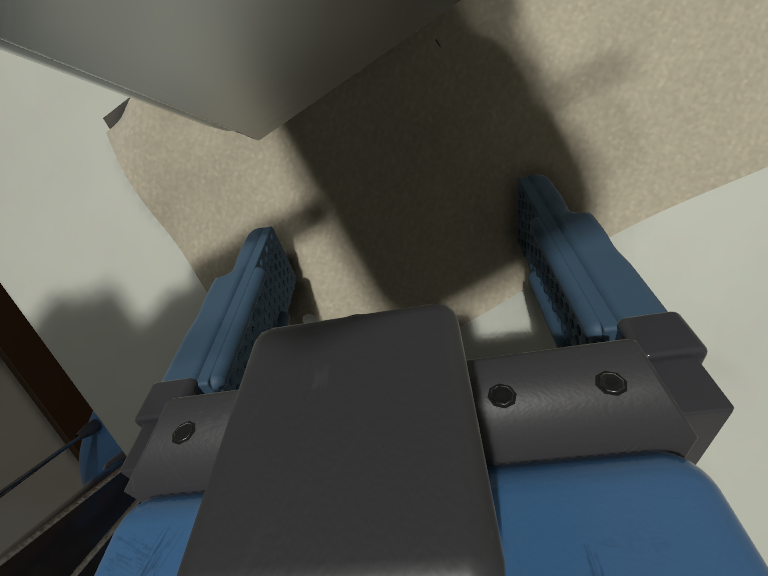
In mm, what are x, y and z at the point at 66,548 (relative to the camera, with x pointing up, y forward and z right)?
(-396, 587, -482)

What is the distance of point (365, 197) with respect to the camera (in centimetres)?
16.2

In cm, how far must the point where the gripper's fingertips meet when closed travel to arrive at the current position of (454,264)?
2.9

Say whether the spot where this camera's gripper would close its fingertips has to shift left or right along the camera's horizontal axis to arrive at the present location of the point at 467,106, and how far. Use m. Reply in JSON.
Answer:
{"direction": "right", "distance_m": 0.028}

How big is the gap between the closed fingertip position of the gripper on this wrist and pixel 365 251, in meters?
0.018

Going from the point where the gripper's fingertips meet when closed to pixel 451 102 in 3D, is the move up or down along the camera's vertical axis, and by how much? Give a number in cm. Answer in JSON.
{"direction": "up", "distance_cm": 5.0}

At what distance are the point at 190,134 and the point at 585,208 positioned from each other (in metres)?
0.165

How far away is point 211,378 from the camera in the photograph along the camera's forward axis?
100 millimetres

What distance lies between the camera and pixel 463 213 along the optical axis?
159 millimetres

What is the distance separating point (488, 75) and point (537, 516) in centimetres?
14.8

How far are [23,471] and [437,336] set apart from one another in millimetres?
1274

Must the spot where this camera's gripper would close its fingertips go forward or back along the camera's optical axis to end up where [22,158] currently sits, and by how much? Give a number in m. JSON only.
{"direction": "forward", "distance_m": 0.020}

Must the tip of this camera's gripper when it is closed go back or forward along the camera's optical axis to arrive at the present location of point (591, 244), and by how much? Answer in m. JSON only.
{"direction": "back", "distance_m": 0.052}

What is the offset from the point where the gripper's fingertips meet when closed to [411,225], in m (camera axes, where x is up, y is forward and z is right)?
(0.004, 0.006, 0.007)

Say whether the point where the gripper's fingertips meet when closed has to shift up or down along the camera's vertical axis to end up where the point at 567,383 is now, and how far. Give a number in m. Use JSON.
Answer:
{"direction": "down", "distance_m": 0.039}

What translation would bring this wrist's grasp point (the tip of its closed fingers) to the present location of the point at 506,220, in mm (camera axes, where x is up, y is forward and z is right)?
(5, 2, 45)

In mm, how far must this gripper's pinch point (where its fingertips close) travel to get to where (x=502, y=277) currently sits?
49

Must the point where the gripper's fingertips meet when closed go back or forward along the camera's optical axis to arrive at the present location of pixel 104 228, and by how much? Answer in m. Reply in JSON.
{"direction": "forward", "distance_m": 0.022}

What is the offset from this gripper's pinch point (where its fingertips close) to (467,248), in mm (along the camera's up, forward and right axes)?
(-6, 6, 30)

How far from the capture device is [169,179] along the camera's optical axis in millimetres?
165
